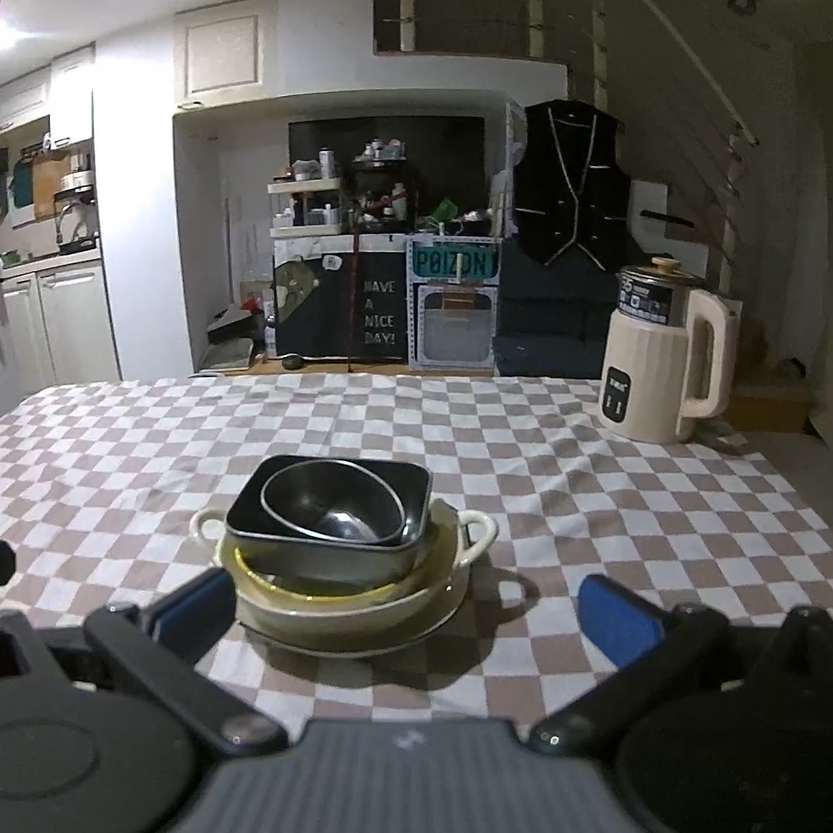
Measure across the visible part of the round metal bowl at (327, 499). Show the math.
Actual size ≈ 10.2 cm
Edge pixels: (260, 494), (403, 506)
Size in the image = √((403 - 260)² + (506 - 494)²) = 144 px
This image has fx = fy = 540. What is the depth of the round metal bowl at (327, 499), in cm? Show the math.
Depth = focal length × actual size / size in the image = 540 × 10.2 / 144 = 38.2 cm
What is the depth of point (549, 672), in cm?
33.2
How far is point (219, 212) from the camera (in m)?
2.371
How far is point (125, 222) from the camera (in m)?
1.998
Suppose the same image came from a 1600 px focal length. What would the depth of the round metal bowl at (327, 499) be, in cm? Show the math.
Depth = focal length × actual size / size in the image = 1600 × 10.2 / 144 = 113.3 cm
